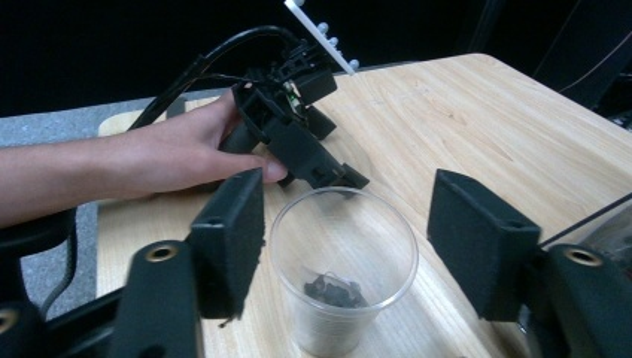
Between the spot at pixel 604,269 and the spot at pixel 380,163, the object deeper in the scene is the spot at pixel 380,163.
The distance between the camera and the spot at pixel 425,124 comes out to 0.39 meters.
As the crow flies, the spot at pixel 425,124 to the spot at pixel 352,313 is 0.31 meters.
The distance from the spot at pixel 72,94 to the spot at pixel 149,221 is 0.98 meters.
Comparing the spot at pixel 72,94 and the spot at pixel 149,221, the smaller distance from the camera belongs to the spot at pixel 149,221.
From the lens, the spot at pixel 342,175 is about 0.26 meters away.
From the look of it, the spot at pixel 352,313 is 0.13 meters from the camera.
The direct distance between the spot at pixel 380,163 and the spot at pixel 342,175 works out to 0.09 meters.
